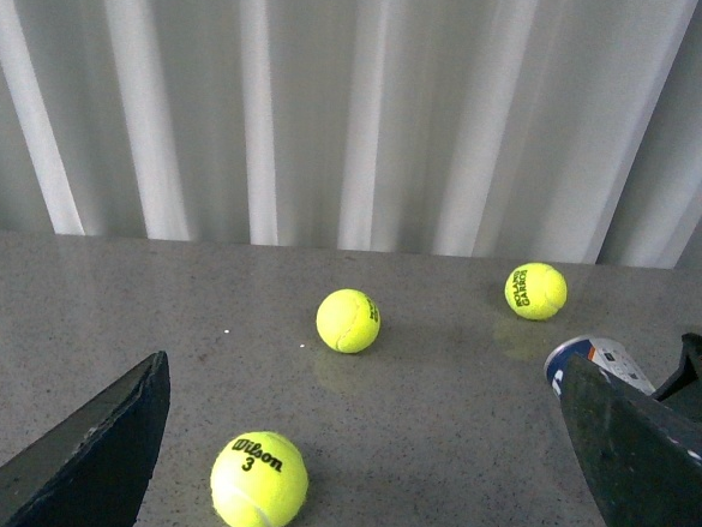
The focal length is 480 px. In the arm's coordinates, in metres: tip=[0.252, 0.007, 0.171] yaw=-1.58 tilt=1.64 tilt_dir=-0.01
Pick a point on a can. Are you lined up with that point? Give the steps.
Can: at (604, 352)
Spot straight below the gripper: below the image
Gap right in the image ≈ 0.234 m
Gap up in the image ≈ 0.243 m
Image right, in the arm's axes = (cos(yaw), sin(yaw)) = (cos(-1.58), sin(-1.58)) = (-0.009, -1.000)
Image up, in the arm's axes = (-sin(yaw), cos(yaw)) = (1.000, -0.009)
Move = gap right * image right + gap up * image up = 0.234 * (-0.009, -1.000) + 0.243 * (1.000, -0.009) = (0.241, -0.236) m
New position = tip + move = (0.252, 0.007) + (0.241, -0.236) = (0.493, -0.229) m
Length of the move = sqrt(0.241^2 + (-0.236)^2) = 0.337 m
Lined up (within 0.02 m)? 0.337 >= 0.02, so no
